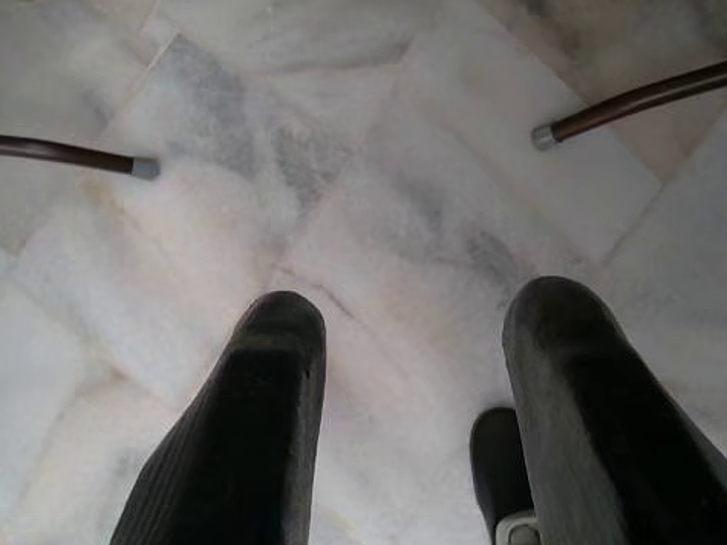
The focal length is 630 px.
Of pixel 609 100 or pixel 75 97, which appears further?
pixel 75 97

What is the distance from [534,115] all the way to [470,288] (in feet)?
0.655

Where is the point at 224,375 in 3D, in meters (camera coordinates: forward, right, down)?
(0.075, -0.016, 0.012)

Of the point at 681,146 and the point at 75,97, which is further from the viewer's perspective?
the point at 75,97

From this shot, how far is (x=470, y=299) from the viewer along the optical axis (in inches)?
26.77

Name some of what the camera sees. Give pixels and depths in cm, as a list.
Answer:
- floor [384, 147]: 71.3 cm

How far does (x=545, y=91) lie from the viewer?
27.23 inches

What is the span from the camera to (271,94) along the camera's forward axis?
0.742 m

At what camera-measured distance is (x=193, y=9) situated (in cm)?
77.5

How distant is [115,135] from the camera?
0.773 m

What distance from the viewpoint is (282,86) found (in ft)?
2.431

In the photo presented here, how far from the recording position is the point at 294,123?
73.3 cm

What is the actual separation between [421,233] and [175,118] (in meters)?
0.323

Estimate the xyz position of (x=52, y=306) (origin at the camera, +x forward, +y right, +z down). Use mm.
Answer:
(759, -367, 41)

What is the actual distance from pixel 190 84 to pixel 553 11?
421mm

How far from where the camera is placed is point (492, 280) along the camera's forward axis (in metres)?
0.679

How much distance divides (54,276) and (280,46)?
1.246 ft
